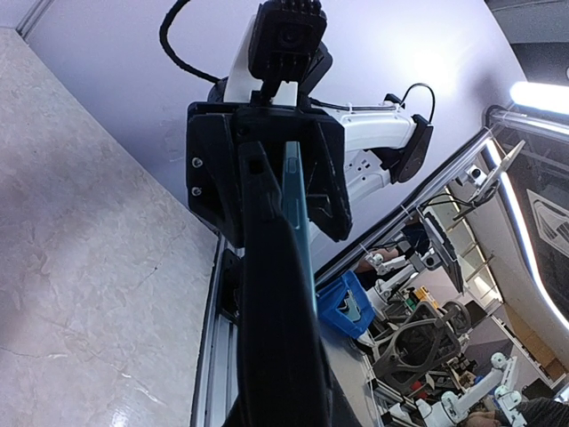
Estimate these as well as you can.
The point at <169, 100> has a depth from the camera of 625mm.
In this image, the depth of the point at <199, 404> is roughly 296mm.
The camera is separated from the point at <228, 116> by 184mm.
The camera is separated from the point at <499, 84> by 681mm.
